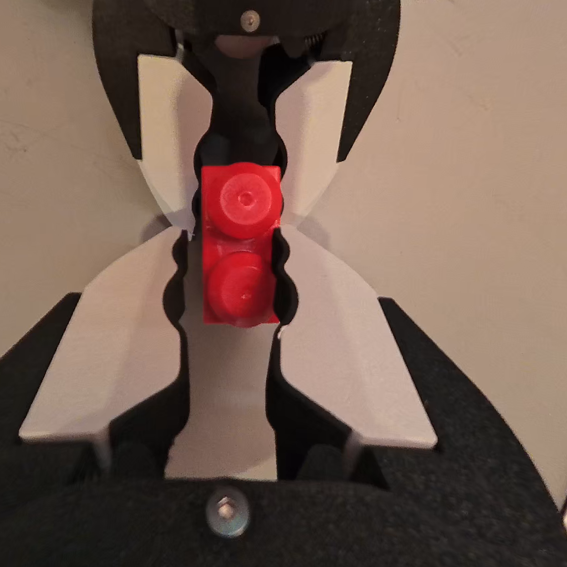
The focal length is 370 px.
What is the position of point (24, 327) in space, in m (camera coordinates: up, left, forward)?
(-0.024, 0.141, 0.182)

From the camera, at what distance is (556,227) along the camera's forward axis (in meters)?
0.235

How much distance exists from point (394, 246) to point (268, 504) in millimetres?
184

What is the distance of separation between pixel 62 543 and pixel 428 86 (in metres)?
0.247

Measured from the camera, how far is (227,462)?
0.209 m

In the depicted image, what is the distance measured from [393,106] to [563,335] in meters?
0.164

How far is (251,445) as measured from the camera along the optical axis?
8.32 inches

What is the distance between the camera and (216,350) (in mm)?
203

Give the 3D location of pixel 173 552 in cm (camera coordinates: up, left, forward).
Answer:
(-3.3, 1.4, 4.6)

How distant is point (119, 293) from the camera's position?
3.49 inches

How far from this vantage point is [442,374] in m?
0.081

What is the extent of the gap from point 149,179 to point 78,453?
11.5cm

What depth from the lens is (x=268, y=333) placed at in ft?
0.684

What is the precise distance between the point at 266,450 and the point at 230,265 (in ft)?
0.440

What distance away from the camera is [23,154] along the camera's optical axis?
0.572 feet

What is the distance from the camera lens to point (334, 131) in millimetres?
143

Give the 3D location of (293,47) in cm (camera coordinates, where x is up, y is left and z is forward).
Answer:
(7.8, -0.2, 11.7)
